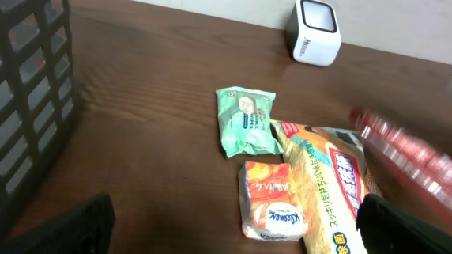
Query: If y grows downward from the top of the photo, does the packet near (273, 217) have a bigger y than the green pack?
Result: yes
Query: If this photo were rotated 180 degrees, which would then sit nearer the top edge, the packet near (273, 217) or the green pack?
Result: the packet
